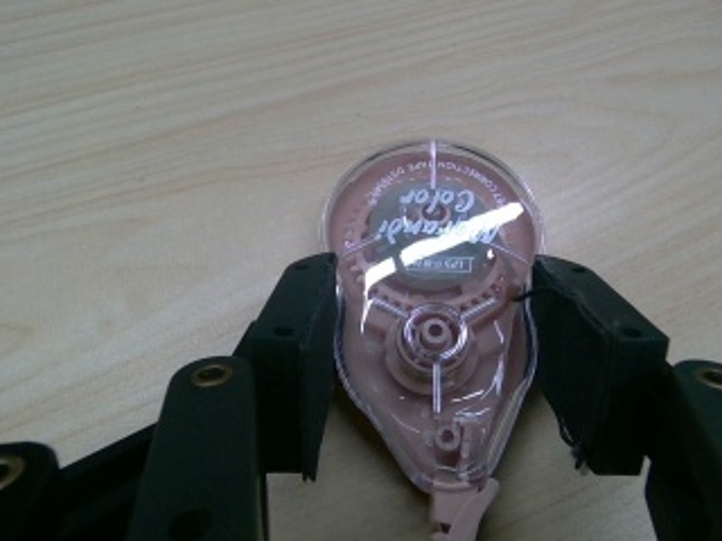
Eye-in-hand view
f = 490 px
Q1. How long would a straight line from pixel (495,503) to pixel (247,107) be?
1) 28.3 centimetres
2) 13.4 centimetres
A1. 2

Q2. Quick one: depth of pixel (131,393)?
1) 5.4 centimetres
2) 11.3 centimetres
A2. 2

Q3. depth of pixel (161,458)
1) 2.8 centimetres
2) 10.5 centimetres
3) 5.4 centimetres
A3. 3

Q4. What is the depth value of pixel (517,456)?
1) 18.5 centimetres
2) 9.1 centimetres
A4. 2

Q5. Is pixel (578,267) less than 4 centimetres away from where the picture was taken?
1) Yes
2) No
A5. 2

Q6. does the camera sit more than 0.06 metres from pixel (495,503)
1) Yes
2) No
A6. 1

